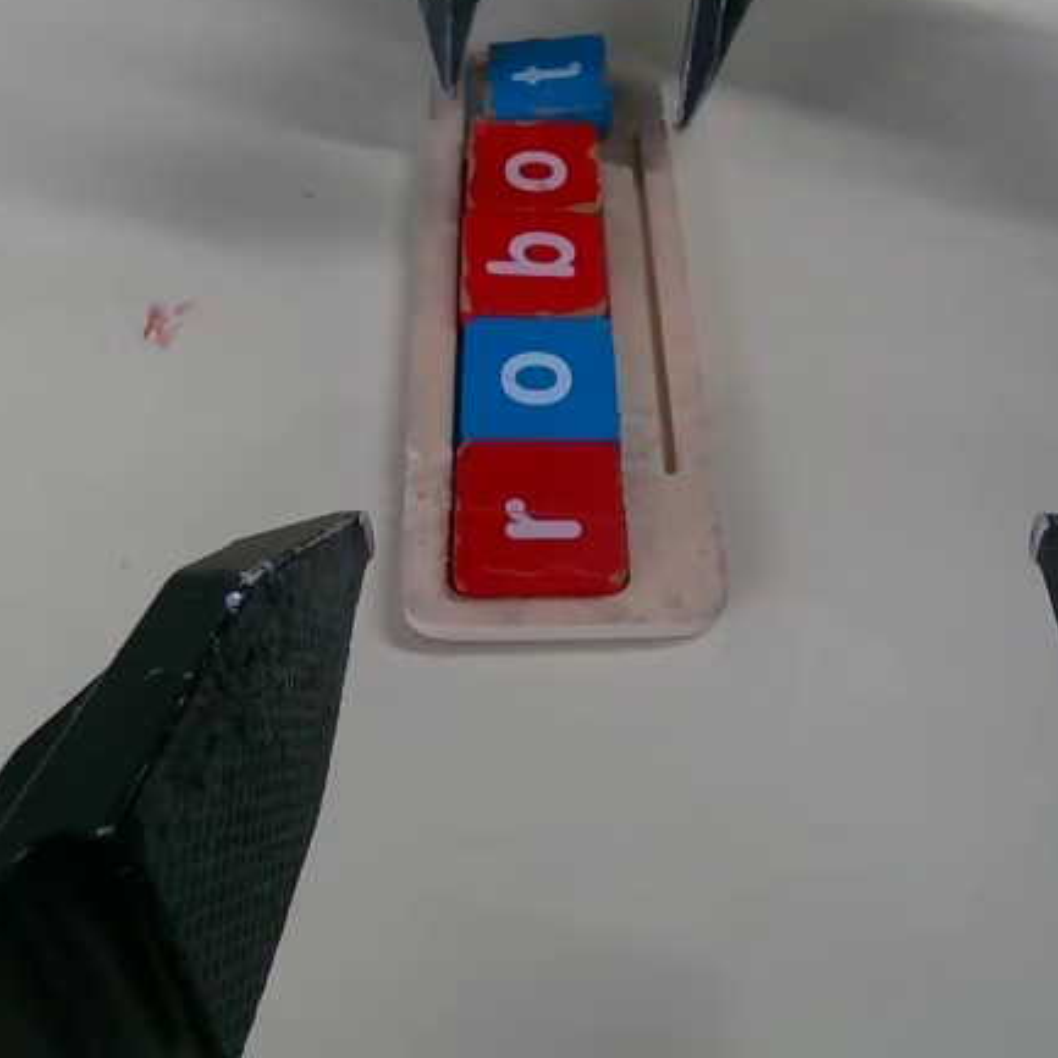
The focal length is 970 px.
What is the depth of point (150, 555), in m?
0.167
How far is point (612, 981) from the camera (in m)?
0.143
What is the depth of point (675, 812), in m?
0.159
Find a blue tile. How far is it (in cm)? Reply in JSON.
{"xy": [541, 379], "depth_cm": 19.2}
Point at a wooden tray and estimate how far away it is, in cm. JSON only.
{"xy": [675, 594], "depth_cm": 17.8}
